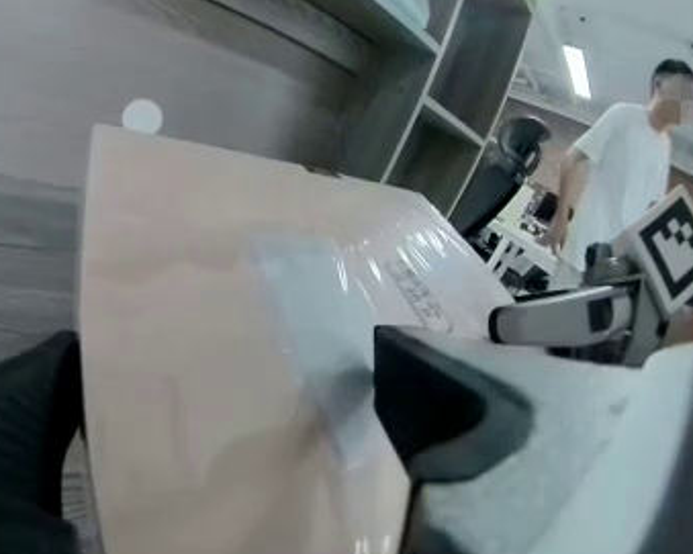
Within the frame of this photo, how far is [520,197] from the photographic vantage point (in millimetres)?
2363

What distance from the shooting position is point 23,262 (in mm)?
166

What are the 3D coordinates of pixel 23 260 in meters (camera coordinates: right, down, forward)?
(-0.259, 0.005, 0.167)

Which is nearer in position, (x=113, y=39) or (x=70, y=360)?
(x=70, y=360)

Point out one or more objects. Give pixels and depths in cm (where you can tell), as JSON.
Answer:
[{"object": "person", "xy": [632, 160]}, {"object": "folder", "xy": [213, 364], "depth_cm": 8.1}]

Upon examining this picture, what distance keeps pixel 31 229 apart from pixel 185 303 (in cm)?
26.6

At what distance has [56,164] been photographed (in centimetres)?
23.7

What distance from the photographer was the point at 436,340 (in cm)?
9.3

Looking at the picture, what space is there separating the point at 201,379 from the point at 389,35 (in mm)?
443

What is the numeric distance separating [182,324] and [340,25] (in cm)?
44.5

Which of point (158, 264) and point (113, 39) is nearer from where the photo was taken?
point (158, 264)

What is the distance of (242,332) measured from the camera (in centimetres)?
9.3

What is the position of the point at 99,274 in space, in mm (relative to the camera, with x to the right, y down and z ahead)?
(-69, 3, 70)

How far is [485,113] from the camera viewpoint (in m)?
0.554

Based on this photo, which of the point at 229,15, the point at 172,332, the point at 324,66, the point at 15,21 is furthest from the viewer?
the point at 324,66

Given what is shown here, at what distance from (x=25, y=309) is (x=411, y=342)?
0.244 m

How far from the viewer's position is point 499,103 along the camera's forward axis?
1.758ft

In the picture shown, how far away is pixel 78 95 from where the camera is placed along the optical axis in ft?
0.681
